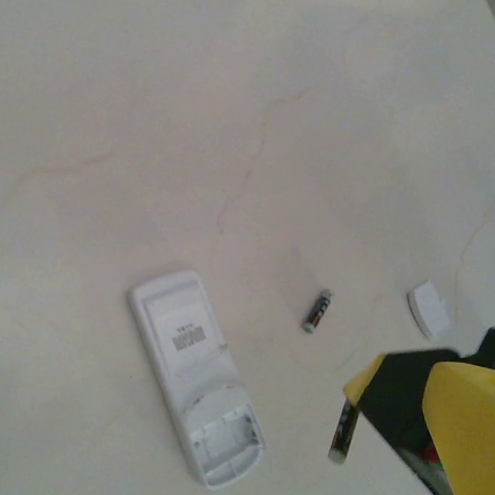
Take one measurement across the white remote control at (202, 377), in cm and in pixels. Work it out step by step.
True span ≈ 5.5 cm
Opposite edges: (163, 392), (235, 366)
Span in the image = √((235 − 163)² + (392 − 366)²) = 77 px
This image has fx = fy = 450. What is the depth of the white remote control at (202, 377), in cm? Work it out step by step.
Depth = focal length × true span ÷ span in the image = 450 × 5.5 ÷ 77 = 32.1 cm
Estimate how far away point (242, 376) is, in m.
0.34
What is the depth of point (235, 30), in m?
0.45
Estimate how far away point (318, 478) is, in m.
0.34
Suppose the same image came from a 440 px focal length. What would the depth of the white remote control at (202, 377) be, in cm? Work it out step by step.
Depth = focal length × true span ÷ span in the image = 440 × 5.5 ÷ 77 = 31.4 cm
